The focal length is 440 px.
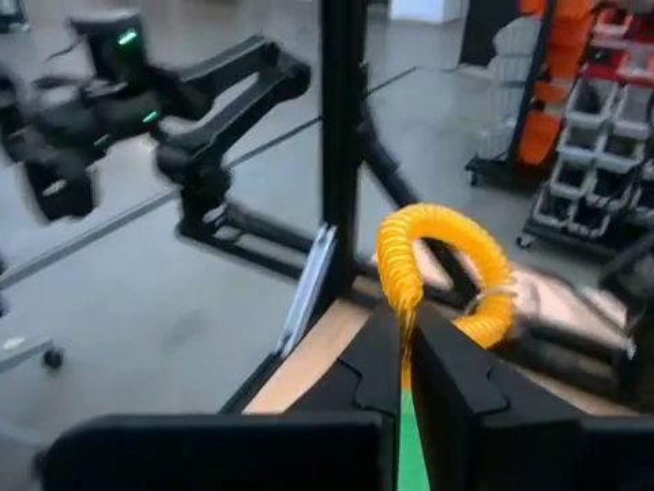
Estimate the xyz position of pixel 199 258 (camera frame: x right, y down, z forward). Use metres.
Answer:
(-0.561, 0.058, 1.999)

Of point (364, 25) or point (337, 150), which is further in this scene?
point (337, 150)

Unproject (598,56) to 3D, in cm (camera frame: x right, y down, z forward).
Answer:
(108.2, -75.1, 167.1)

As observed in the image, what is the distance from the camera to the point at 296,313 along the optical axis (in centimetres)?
51.5

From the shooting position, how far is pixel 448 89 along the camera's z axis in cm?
406.0

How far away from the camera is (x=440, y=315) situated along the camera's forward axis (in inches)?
3.74

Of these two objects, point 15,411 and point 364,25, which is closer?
point 364,25

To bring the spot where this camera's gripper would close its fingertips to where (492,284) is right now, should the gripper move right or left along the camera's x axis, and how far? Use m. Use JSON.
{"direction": "right", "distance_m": 0.030}

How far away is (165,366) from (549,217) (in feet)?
5.570

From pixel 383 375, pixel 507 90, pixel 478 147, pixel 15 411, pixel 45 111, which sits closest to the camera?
pixel 383 375

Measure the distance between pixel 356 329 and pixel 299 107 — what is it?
339.4 centimetres

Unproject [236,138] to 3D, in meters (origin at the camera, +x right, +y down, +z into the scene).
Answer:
(-0.134, -0.160, 0.671)

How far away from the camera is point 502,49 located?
2.311 meters

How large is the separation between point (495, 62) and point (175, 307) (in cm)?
206.5

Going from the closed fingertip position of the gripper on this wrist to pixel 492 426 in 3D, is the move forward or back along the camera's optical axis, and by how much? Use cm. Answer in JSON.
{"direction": "back", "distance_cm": 5.5}

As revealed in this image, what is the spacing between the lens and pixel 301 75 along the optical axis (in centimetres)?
74.4

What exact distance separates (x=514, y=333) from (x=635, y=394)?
12.9 cm

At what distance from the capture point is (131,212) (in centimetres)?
226.0

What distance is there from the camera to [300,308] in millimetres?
515

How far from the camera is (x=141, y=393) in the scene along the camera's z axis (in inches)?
55.80

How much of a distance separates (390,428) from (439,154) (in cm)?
296.9

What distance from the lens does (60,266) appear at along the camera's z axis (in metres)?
1.937

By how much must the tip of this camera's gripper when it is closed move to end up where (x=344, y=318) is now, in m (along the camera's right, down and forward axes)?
(0.004, 0.072, 0.442)

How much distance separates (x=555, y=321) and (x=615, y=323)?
0.069 metres

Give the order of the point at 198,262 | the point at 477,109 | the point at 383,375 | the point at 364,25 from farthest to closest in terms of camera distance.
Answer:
the point at 477,109, the point at 198,262, the point at 364,25, the point at 383,375

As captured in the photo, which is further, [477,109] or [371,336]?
[477,109]

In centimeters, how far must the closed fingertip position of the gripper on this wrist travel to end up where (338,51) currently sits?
35.5
